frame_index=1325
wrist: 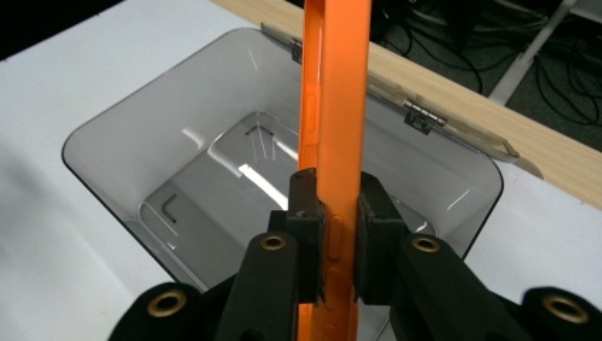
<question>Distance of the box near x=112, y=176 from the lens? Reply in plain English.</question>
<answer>Approximately 231 mm.</answer>
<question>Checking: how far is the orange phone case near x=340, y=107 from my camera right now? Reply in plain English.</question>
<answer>It's about 76 mm away.</answer>
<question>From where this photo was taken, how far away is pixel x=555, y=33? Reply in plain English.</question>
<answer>Looks like 1526 mm.</answer>
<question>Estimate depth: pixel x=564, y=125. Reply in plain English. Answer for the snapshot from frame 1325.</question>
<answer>1252 mm.</answer>
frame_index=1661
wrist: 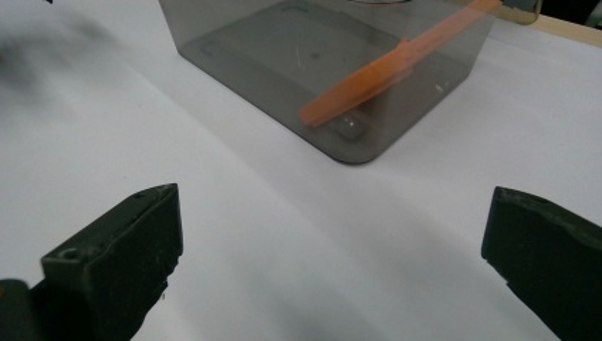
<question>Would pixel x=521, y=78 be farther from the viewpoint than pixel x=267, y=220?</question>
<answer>yes</answer>
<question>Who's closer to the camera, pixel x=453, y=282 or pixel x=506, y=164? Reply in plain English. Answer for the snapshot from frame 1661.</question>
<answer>Pixel x=453, y=282 is nearer the lens.</answer>
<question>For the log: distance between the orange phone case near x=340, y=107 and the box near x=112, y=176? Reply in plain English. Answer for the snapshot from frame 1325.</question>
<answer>217 mm</answer>
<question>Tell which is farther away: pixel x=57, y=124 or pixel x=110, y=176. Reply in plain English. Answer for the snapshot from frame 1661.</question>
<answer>Pixel x=57, y=124 is further.</answer>
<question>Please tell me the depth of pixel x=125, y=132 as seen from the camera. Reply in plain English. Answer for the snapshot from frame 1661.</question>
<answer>It's 224 mm away.</answer>
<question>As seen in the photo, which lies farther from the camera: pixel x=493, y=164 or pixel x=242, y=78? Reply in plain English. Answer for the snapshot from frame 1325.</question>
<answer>It's pixel x=242, y=78.</answer>
